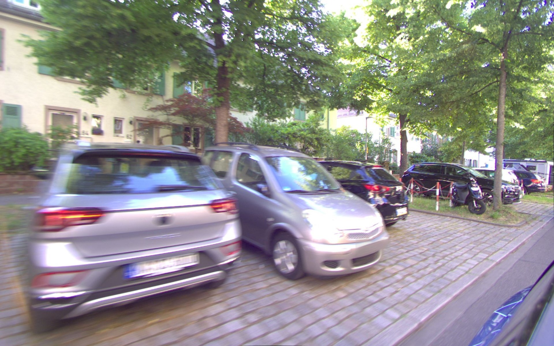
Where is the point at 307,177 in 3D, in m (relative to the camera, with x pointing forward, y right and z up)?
(4.58, 0.54, -0.12)

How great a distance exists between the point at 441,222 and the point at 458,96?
562 centimetres

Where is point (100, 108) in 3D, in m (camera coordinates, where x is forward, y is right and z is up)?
(13.52, -8.15, 2.77)

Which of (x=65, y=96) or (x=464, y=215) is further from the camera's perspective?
(x=65, y=96)

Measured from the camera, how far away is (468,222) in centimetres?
767

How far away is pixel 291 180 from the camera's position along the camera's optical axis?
5554 mm

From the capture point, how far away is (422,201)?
34.7 feet

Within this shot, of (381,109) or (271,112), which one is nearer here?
(271,112)

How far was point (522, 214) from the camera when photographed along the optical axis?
8760mm

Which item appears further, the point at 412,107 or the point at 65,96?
the point at 65,96

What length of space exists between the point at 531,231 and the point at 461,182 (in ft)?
9.28

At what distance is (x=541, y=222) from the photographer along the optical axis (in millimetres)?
8252

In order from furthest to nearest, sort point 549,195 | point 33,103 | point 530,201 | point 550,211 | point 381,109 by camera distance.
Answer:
point 381,109 → point 549,195 → point 530,201 → point 33,103 → point 550,211

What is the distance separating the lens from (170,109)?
1298 cm

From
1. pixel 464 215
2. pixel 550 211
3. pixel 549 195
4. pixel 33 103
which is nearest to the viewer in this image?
pixel 464 215

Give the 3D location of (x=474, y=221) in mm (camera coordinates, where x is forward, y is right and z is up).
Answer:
(7732, 5438, -1354)

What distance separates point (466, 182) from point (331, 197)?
26.0ft

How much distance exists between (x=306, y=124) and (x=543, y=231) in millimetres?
11318

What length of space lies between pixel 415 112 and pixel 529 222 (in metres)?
5.58

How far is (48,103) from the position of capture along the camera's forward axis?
485 inches

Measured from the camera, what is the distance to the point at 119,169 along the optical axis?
255 cm

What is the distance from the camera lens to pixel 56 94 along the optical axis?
41.0 feet

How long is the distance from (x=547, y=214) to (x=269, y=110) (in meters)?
10.9
